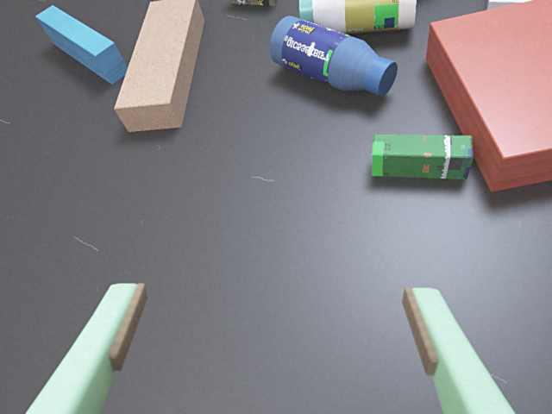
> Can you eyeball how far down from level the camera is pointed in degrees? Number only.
55
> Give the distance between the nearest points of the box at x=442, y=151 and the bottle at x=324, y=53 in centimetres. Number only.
5.3
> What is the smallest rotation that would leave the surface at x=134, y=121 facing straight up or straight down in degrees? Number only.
90
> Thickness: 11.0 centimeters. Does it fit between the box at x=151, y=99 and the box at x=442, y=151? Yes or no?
yes
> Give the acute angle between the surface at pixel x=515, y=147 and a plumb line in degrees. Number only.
90
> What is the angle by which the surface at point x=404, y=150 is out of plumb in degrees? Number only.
89
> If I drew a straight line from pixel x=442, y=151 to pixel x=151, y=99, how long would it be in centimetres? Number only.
25.6
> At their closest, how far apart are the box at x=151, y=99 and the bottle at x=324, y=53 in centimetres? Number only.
8.7
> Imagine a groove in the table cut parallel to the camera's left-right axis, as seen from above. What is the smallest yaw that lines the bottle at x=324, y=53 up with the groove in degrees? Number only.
40
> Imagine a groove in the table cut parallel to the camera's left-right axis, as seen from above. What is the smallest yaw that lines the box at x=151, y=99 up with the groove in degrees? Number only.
87
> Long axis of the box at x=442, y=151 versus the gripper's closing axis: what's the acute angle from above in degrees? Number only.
10
